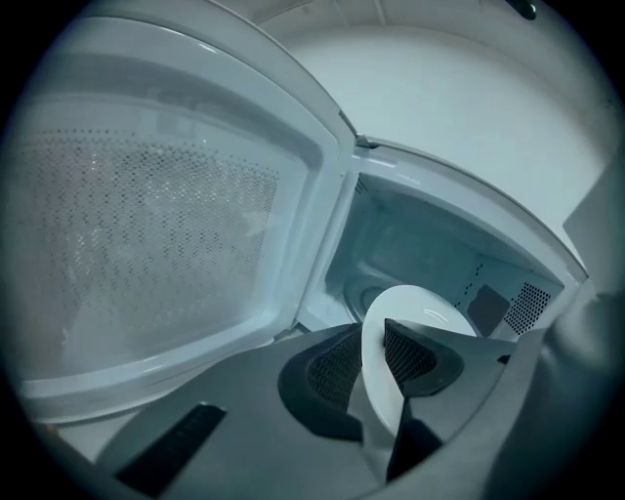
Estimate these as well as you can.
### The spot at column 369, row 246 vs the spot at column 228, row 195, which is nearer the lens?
spot at column 228, row 195

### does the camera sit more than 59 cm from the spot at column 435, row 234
No

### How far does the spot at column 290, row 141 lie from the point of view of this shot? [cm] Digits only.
7.9

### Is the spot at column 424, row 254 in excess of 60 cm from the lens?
No

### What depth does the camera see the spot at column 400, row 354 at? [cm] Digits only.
7.8

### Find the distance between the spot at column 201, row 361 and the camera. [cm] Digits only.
9.0

